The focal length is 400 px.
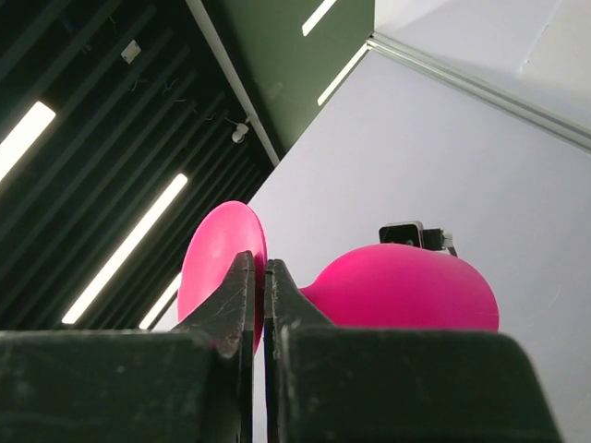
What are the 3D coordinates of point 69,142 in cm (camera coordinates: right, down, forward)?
(-95.9, -33.5, 162.7)

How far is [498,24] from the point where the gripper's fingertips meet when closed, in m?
0.803

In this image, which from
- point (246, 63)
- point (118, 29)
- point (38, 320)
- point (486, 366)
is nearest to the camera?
point (486, 366)

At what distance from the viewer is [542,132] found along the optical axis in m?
0.872

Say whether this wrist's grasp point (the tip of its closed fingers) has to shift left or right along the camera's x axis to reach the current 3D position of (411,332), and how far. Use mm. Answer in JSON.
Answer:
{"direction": "right", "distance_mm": 23}

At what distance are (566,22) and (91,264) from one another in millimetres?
2292

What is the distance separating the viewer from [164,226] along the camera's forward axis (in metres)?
2.511

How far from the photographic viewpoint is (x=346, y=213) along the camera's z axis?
2.932 feet

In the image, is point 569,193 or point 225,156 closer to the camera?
point 569,193

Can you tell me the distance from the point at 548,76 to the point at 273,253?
2.098ft

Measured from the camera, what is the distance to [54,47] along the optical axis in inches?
54.55

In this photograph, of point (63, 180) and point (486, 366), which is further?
point (63, 180)

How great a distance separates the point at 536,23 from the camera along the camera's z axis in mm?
703

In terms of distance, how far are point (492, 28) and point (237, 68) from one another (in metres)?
1.409

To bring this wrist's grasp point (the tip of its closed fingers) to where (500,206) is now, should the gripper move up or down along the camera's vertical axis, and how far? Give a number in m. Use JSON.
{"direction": "up", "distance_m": 0.049}

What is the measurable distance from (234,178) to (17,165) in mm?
1429

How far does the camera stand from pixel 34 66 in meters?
1.374

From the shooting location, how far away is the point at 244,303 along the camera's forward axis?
0.098 m

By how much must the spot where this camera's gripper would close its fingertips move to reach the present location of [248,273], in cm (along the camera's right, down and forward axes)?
(-0.2, -0.1, -2.5)

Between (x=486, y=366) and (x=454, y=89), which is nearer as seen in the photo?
(x=486, y=366)

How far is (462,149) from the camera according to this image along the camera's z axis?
890mm

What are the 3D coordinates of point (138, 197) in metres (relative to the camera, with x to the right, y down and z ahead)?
(-0.882, -0.132, 2.189)

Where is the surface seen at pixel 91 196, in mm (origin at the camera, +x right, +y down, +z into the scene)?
(-1004, -125, 1899)

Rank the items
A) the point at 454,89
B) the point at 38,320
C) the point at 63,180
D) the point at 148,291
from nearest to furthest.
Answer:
the point at 454,89 < the point at 63,180 < the point at 38,320 < the point at 148,291

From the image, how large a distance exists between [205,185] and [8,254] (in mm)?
1181

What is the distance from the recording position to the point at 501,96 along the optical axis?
0.878 metres

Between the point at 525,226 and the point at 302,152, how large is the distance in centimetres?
49.4
